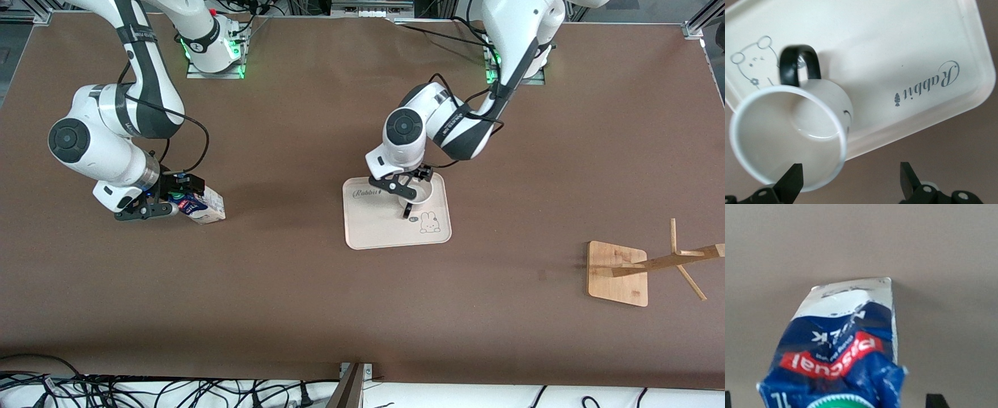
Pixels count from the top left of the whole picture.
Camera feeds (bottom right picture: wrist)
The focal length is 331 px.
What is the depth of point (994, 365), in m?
0.314
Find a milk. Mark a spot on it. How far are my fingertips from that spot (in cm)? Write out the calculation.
Where the fingertips would meet: pixel (831, 401), depth ≈ 16.4 cm
Milk: pixel (838, 365), depth ≈ 14.5 cm
Ahead = object depth − fingertip depth = 14.5 − 16.4 = -1.9 cm
Right of the fingertips ≈ 0.4 cm
Down from the fingertips ≈ -2.3 cm
Distance = √(ahead² + right² + down²) = √((-1.9)² + 0.4² + (-2.3)²) = 3.0 cm
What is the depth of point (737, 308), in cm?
31.9
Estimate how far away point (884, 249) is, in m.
0.298
